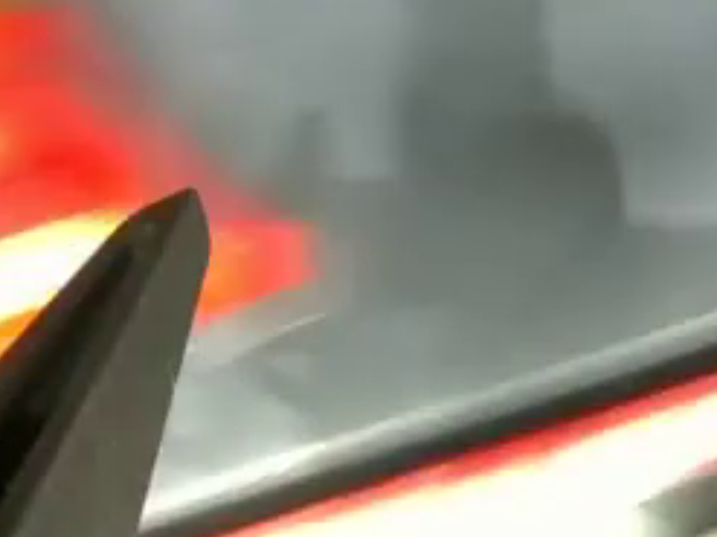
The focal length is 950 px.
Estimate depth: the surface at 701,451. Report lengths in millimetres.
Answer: 191
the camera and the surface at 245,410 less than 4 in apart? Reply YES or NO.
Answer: NO
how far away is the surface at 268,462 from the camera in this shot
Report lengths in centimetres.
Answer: 20.3
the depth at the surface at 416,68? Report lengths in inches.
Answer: 8.1
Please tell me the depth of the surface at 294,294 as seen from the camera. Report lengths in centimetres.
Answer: 20.5
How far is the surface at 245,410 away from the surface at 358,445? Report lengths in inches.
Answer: 1.0
